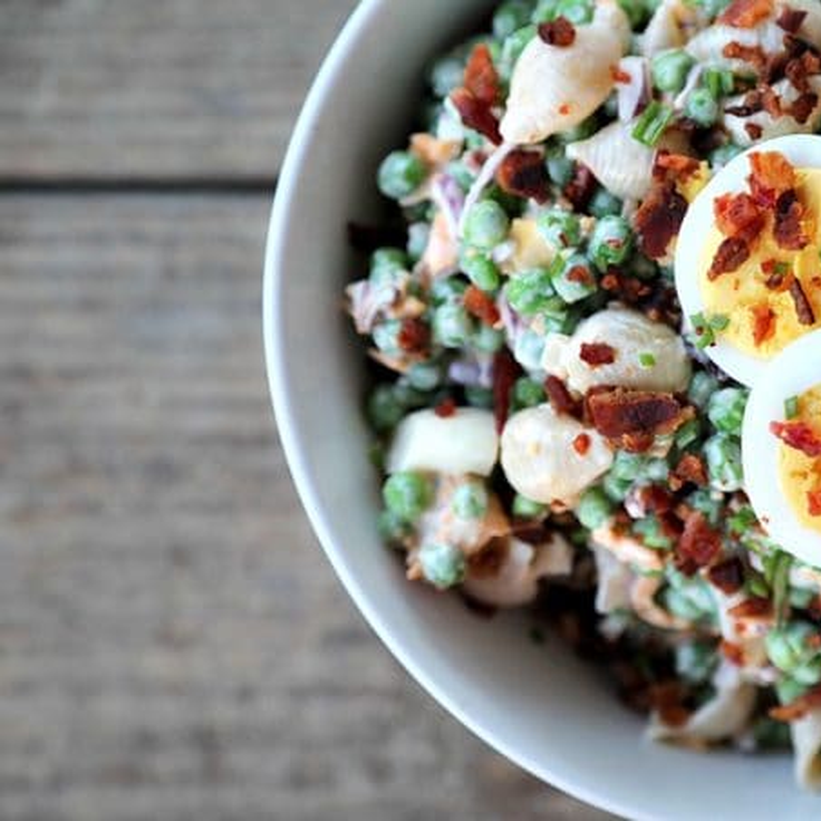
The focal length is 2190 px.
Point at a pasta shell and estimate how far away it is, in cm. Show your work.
Position in the image: (629, 354)
Edges: (544, 350), (687, 357)
Span in pixels = sqrt((687 - 544)^2 + (357 - 350)^2) = 143 px
Real span ≈ 2.4 cm
Depth = focal length * real span / span in pixels = 2190 * 2.4 / 143 = 36.8 cm
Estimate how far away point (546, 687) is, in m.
0.422
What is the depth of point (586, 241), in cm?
37.8
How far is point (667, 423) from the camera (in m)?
0.370
